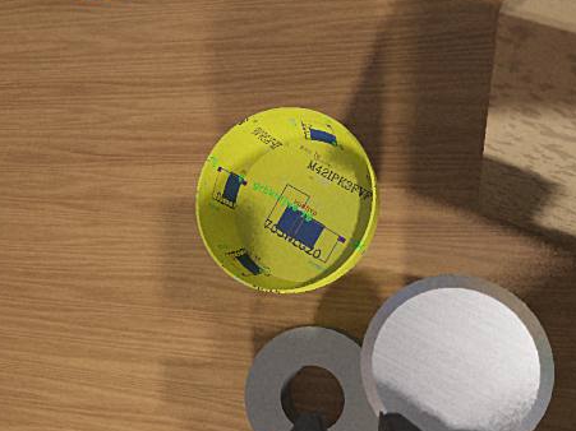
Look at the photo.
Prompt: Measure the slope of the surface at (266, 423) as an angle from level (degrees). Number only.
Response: 0

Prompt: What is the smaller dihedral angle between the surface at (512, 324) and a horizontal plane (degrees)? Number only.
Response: 1

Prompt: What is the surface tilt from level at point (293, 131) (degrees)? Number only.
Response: 77

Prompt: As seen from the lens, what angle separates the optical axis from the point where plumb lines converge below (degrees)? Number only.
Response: 18

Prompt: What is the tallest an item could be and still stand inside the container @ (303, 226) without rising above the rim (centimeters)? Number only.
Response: 3.8

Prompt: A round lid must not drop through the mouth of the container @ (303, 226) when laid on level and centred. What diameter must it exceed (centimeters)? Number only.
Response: 8.5

